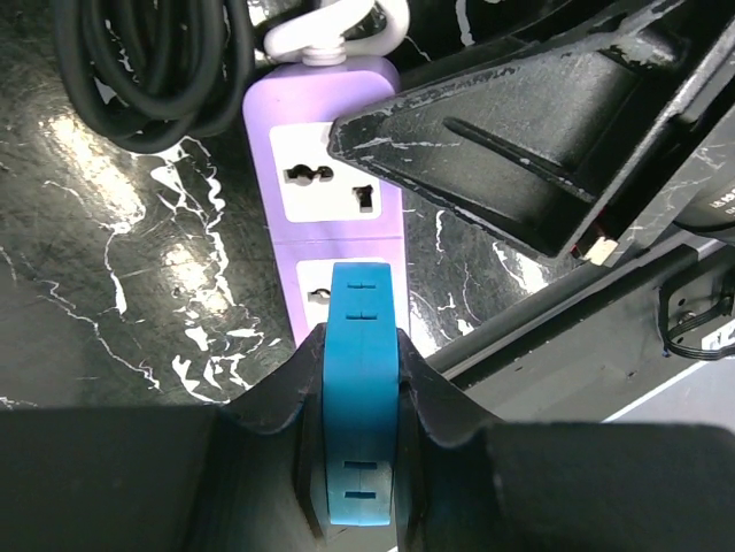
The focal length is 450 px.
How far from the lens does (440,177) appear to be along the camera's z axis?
139 mm

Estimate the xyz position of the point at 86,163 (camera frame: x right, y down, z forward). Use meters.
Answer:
(-0.101, -0.042, 0.158)

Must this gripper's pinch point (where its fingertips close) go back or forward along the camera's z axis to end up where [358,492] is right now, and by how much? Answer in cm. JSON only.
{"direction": "back", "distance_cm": 4.2}

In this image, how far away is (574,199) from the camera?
13.3cm

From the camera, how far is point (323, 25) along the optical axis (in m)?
0.134

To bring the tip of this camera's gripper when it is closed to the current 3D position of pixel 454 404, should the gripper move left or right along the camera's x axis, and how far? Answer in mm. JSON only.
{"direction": "right", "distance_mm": 18}

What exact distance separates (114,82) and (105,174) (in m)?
0.045

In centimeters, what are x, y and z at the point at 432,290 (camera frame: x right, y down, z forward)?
(3.3, 0.5, 23.8)

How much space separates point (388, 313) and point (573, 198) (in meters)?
0.068

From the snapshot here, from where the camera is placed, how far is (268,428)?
65 mm

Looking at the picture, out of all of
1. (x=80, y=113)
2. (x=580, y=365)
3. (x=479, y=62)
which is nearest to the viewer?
(x=80, y=113)

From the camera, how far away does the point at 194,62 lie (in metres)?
0.135

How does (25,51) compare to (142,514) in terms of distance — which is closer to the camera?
(142,514)

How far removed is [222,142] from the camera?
6.66 inches

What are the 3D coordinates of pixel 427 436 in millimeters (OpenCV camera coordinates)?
(8, 21, 60)

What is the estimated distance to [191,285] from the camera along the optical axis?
19.4 centimetres

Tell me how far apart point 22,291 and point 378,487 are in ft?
0.521

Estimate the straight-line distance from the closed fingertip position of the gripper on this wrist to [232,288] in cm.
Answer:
8.0

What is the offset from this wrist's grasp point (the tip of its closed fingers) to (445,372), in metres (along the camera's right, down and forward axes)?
(0.050, 0.039, 0.135)

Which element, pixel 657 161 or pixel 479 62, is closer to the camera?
pixel 657 161

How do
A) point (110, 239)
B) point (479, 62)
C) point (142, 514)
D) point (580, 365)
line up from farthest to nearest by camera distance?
point (580, 365), point (110, 239), point (479, 62), point (142, 514)

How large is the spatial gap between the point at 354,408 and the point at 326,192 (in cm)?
8.1

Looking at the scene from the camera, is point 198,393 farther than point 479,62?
Yes

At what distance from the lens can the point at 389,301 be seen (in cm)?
11.8

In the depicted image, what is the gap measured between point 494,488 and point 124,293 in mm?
186

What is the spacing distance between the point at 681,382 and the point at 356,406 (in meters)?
0.382

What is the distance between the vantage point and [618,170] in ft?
0.402
